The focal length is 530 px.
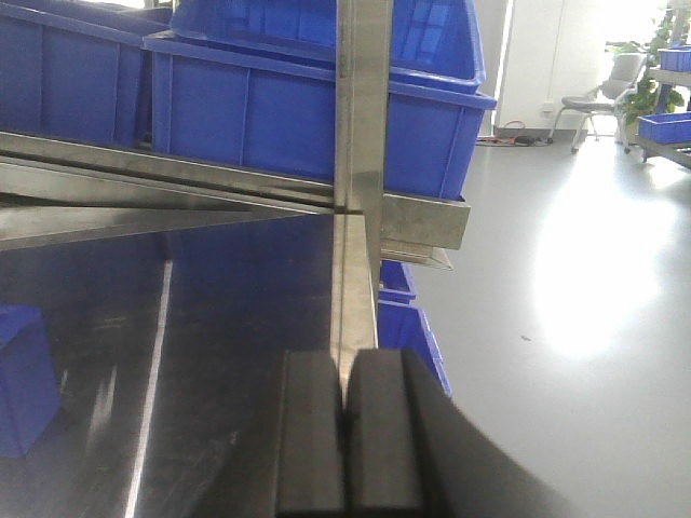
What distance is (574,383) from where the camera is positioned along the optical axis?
1.81m

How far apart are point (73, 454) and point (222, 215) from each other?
42.7 centimetres

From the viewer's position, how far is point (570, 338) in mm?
2081

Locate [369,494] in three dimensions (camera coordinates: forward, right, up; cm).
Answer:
(7.8, 0.4, -3.7)

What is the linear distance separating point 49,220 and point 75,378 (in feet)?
1.18

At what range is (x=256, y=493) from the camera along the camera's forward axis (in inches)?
2.93

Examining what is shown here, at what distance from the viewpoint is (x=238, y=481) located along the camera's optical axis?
0.254 ft

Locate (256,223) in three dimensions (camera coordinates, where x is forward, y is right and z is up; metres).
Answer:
(0.662, -0.107, 0.021)

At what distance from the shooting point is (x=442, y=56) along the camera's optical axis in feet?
3.28

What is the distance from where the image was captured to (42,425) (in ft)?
1.03

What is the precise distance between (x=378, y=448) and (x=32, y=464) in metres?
0.28

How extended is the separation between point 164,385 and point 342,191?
40.0 cm

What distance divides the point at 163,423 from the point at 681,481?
159.6cm

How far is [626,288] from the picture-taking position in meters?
2.51

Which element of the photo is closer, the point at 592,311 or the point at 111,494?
the point at 111,494

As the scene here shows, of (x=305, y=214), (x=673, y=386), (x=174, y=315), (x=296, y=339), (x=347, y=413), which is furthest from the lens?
(x=673, y=386)

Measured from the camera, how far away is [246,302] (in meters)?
0.47

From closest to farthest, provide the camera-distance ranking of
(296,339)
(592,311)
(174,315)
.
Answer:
(296,339)
(174,315)
(592,311)

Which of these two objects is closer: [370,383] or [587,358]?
[370,383]

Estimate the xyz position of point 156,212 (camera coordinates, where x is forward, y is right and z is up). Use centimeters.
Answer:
(69.3, -24.2, 3.8)

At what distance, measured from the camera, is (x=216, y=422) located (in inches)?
12.82

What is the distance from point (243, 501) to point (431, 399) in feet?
0.12

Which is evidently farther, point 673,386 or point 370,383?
point 673,386
